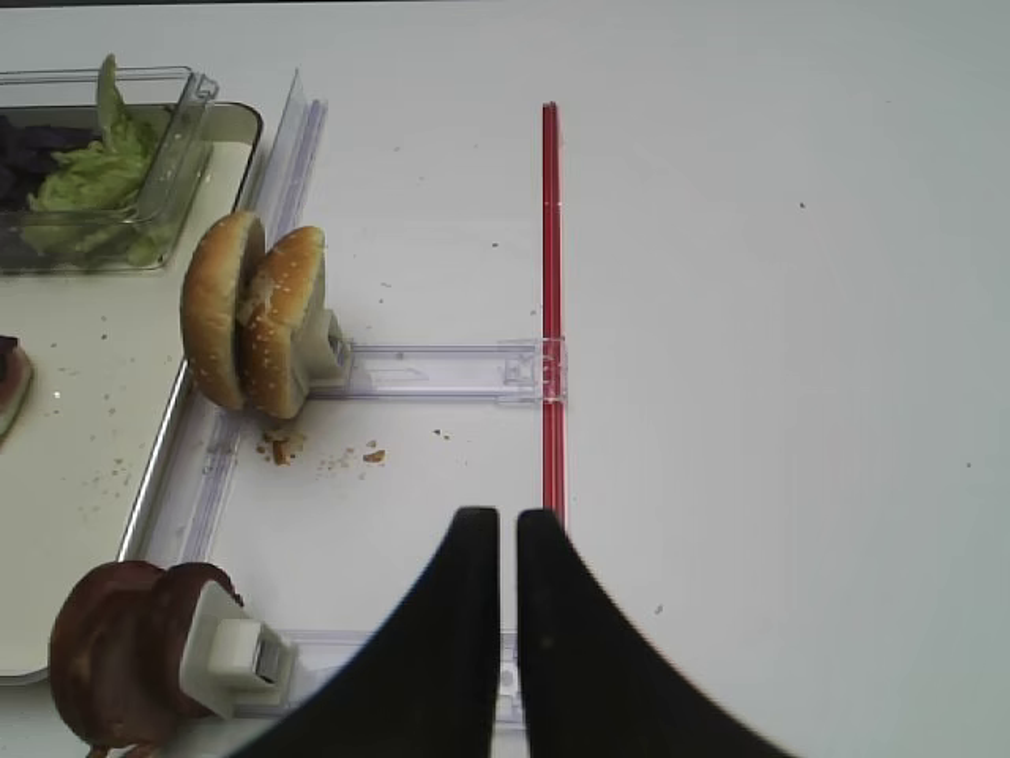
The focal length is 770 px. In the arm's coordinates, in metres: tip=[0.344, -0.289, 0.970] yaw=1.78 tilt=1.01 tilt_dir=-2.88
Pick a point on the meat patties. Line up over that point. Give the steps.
Meat patties: pixel (109, 648)
Going straight down, the gripper lands at: (548, 749)
Offset right in the image: about -0.143 m
Offset up in the image: about 0.022 m
Image right, in the arm's axes = (cos(yaw), sin(yaw)) = (cos(1.78), sin(1.78)) = (-0.208, 0.978)
Image up, in the arm's axes = (-sin(yaw), cos(yaw)) = (-0.978, -0.208)
Move = offset right * image right + offset up * image up = -0.143 * (-0.208, 0.978) + 0.022 * (-0.978, -0.208) = (0.008, -0.144) m
New position = tip + move = (0.344, -0.289) + (0.008, -0.144) = (0.352, -0.433) m
Length of the move = sqrt(0.008^2 + (-0.144)^2) = 0.144 m
Already lined up (within 0.02 m)? 0.144 >= 0.02, so no
